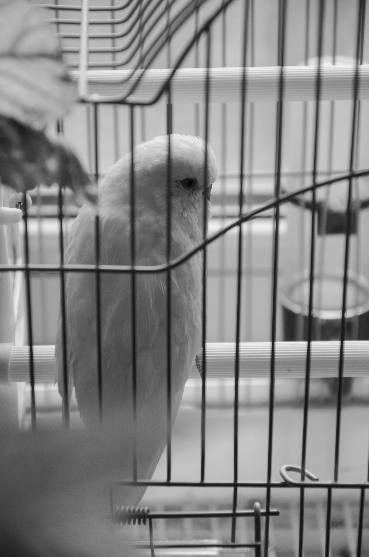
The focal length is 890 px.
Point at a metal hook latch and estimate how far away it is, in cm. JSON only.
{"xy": [298, 471], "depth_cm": 36.8}
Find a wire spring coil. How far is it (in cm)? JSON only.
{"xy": [130, 515], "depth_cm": 36.0}
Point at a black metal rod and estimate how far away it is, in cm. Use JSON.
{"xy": [203, 251], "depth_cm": 34.1}
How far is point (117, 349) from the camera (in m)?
0.391
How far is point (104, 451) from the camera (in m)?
0.200
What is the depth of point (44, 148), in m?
0.234
